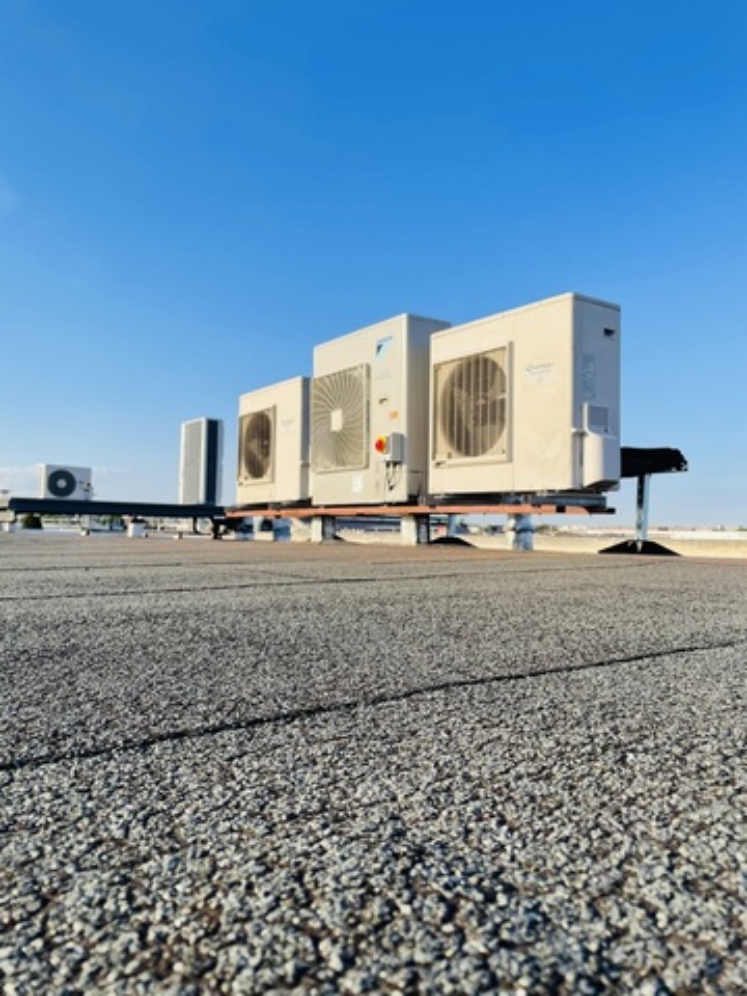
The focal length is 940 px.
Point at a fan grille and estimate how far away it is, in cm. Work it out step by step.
Position in the image: (472, 407)
Opposite edges: (465, 457), (480, 353)
Size in the image = sqrt((480 - 465)^2 + (457 - 353)^2) = 105 px
Real size: about 49.2 cm
Depth = focal length * real size / size in the image = 940 * 49.2 / 105 = 440.5 cm
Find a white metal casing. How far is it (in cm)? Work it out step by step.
Position in the image: (532, 401)
Opposite edges: (430, 492), (619, 310)
Size in the image = sqrt((619 - 430)^2 + (492 - 310)^2) = 262 px
Real size: about 113.9 cm
Depth = focal length * real size / size in the image = 940 * 113.9 / 262 = 408.6 cm
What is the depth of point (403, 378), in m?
4.817
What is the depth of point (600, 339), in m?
4.036
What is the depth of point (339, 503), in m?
5.313
